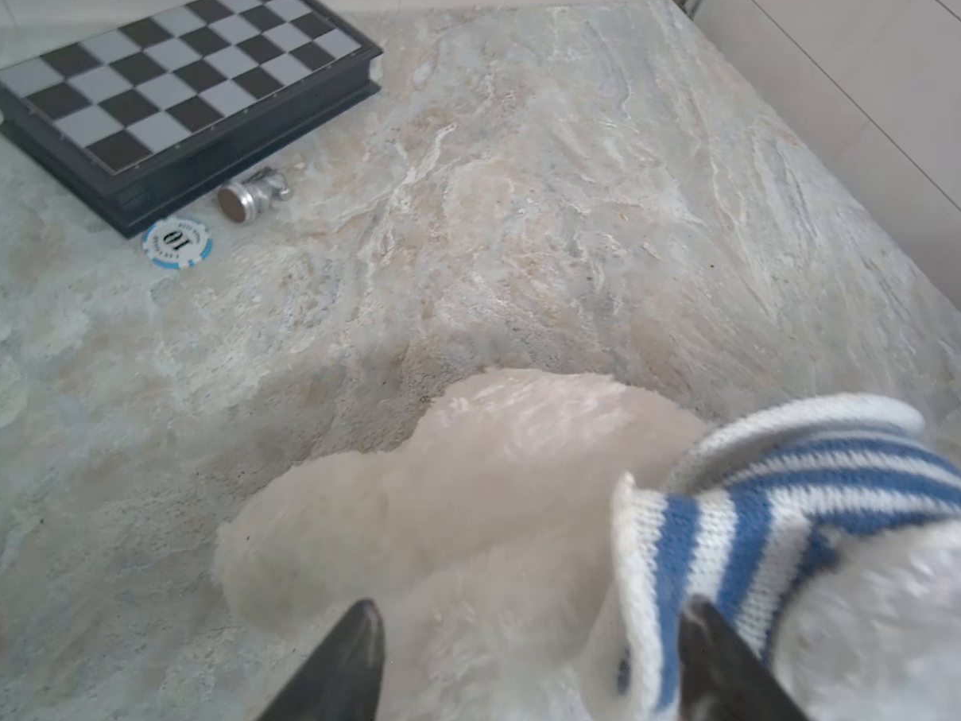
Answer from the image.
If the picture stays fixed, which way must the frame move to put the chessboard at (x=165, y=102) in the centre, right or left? Left
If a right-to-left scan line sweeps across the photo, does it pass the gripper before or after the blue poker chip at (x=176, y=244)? Before
